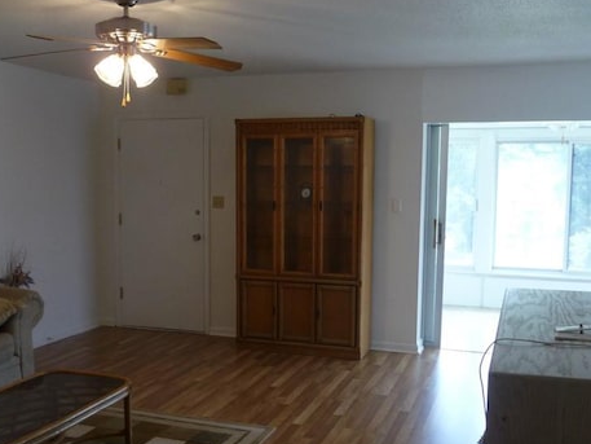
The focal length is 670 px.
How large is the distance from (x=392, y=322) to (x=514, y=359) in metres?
3.60

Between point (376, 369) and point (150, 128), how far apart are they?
9.71 ft

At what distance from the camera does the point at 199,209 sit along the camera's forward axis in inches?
235

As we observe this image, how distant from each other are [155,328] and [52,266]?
43.3 inches

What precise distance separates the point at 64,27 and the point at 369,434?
2919 millimetres

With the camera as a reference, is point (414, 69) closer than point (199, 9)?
No

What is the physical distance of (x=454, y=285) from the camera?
7.97 m

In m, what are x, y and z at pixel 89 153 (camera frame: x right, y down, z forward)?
(-1.89, -0.63, 6.14)

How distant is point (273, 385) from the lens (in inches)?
178

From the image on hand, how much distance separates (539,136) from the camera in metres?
7.70

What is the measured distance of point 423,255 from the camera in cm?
561

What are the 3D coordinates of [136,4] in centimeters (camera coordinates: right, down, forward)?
(-79, -107, 335)

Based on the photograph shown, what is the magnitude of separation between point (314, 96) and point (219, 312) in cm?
208

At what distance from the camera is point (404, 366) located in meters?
5.04

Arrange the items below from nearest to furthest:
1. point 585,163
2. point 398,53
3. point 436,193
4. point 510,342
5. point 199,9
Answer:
point 510,342 → point 199,9 → point 398,53 → point 436,193 → point 585,163

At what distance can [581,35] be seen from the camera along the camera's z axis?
13.2 feet

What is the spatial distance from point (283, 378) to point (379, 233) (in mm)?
1516

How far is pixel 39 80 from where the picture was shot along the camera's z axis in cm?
550

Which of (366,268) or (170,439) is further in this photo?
(366,268)

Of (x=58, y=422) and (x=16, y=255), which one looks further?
(x=16, y=255)

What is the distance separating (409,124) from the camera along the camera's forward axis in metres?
5.38

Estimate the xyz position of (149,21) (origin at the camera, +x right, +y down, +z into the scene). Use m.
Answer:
(-0.80, -1.10, 3.71)

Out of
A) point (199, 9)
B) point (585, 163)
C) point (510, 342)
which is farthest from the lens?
point (585, 163)
